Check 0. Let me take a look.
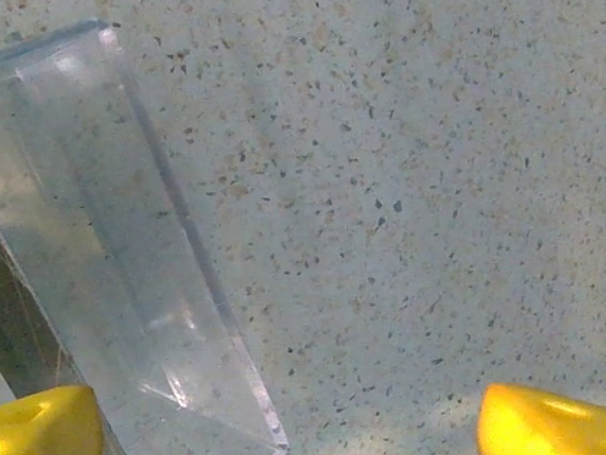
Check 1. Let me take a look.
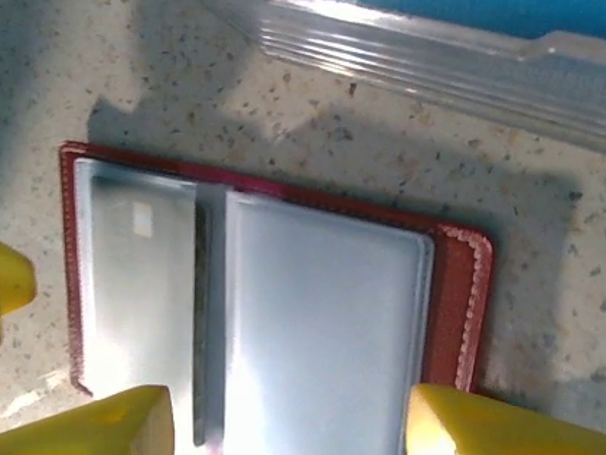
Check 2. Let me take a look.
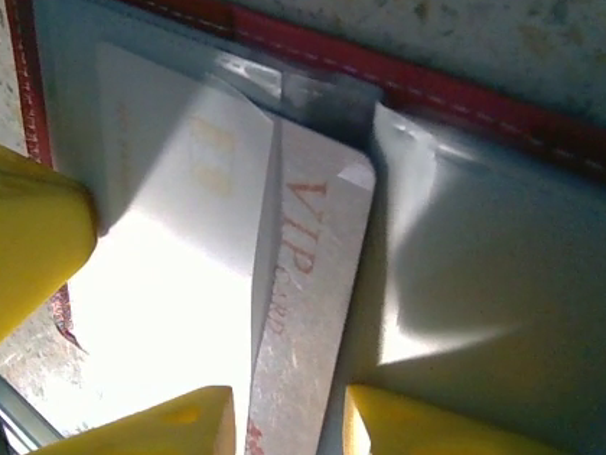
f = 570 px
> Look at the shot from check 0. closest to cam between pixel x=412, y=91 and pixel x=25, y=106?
Pixel x=25, y=106.
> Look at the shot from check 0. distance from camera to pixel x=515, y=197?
24.5cm.
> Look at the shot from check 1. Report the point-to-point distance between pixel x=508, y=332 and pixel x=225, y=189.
8.4cm.
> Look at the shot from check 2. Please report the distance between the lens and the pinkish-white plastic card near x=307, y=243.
8.2cm.
